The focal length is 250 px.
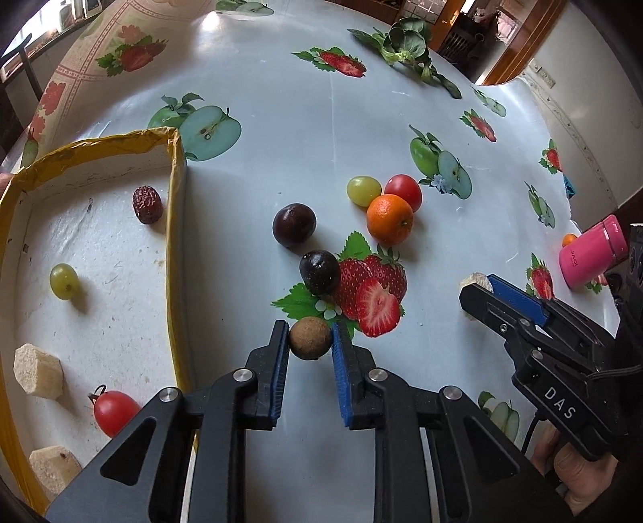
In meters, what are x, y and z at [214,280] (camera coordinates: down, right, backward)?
(0.010, -0.058, -0.145)

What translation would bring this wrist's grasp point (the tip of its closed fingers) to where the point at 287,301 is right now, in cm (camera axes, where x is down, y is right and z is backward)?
(-1.2, -1.3, -2.0)

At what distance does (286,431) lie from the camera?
12.0cm

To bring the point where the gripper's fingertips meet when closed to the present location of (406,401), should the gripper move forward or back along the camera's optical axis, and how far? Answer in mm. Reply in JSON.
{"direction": "back", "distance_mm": 67}

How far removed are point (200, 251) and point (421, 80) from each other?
390 millimetres

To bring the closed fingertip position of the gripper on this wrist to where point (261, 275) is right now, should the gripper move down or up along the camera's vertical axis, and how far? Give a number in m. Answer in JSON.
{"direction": "up", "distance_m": 0.028}

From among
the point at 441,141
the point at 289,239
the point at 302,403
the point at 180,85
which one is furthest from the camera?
the point at 441,141

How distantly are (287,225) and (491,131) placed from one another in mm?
414

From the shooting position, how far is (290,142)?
7.44 inches

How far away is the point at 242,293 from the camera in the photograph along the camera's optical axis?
0.146 m

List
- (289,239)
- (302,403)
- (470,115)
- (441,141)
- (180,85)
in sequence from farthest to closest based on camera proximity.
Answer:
(470,115)
(441,141)
(180,85)
(289,239)
(302,403)

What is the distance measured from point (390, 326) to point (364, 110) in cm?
20.7

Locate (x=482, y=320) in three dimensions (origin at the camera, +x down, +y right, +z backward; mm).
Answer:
(34, 104, -119)

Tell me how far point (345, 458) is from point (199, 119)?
0.280m

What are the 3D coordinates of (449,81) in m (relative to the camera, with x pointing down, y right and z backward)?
(-0.323, 0.248, -0.294)

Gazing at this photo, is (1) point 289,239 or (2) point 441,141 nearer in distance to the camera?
(1) point 289,239

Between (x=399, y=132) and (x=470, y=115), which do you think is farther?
(x=470, y=115)

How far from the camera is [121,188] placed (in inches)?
5.79

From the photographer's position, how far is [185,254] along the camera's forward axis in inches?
5.75

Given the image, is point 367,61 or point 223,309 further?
point 367,61

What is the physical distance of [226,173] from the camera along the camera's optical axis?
6.75 inches

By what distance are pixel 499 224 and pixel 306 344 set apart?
0.265 metres

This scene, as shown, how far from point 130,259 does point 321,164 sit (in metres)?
0.161

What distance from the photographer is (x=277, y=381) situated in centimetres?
8.0

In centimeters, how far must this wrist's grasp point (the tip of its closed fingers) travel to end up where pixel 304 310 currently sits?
2.1

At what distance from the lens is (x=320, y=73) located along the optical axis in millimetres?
209

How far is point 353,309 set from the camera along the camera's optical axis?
0.515ft
